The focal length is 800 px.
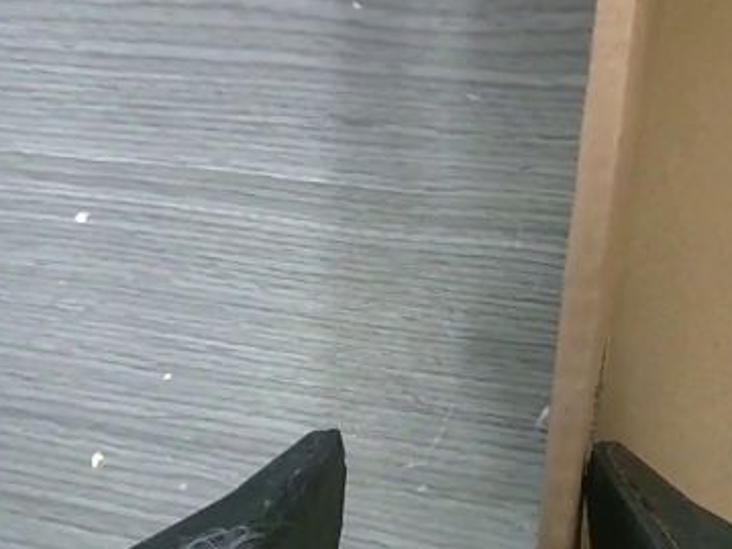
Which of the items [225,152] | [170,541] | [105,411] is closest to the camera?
[170,541]

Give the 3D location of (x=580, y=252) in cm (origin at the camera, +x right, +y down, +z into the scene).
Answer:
(3.1, -0.3, 11.2)

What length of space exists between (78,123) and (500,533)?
0.145m

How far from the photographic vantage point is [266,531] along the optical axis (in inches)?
3.87

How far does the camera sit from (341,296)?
195 millimetres

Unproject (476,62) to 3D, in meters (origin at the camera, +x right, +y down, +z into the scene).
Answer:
(0.024, -0.046, 0.178)

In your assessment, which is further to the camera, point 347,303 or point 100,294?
point 100,294

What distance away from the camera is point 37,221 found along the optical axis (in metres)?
0.219

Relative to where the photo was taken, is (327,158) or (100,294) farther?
(100,294)

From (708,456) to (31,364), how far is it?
6.96 inches

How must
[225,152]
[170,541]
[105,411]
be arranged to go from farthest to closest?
[105,411]
[225,152]
[170,541]

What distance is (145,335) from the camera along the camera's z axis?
0.213m

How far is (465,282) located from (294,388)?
5.2 centimetres

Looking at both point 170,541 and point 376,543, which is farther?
point 376,543

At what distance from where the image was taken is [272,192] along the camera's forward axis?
0.197 m

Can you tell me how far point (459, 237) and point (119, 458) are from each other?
0.367 feet

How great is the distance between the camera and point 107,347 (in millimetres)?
218

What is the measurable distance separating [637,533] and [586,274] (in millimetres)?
37

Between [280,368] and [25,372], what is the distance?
2.95 inches

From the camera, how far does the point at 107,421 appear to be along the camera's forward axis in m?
0.221

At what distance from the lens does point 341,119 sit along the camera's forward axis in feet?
0.620

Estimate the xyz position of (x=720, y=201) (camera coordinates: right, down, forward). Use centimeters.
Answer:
(7.5, -1.6, 16.4)

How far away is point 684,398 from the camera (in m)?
0.170
